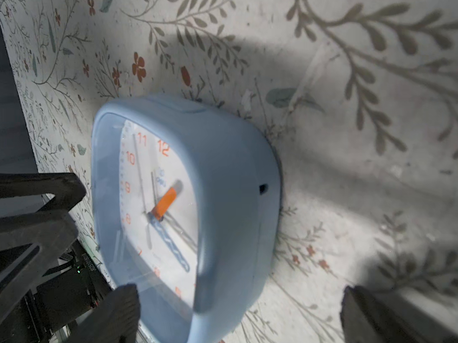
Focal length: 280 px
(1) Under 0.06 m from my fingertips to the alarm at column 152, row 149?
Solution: no
